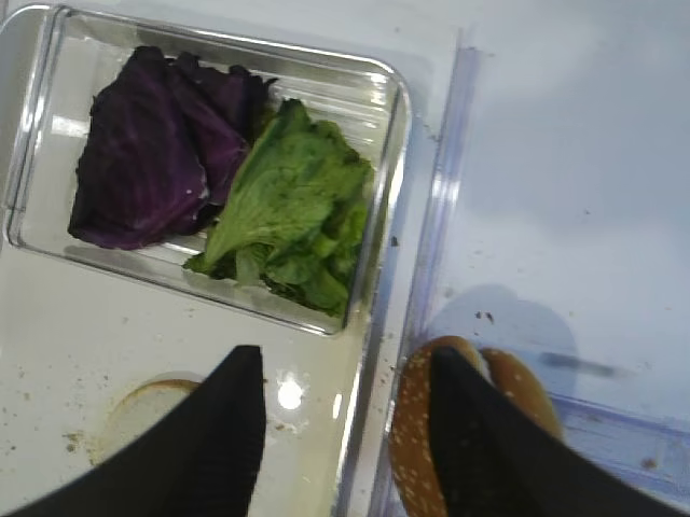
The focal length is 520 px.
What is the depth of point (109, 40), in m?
0.332
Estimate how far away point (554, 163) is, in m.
0.294
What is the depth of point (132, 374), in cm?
32.7
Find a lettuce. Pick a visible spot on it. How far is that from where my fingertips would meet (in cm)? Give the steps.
Where the fingertips would meet: at (347, 387), depth: about 11.9 cm
Lettuce: at (292, 206), depth: about 27.7 cm
Forward = object depth - fingertip depth = 27.7 - 11.9 = 15.8 cm
Right of the fingertips: about -2.9 cm
Down from the fingertips: about -5.2 cm
Straight-line distance = sqrt(forward^2 + right^2 + down^2) = sqrt(15.8^2 + (-2.9)^2 + (-5.2)^2) = 16.9 cm
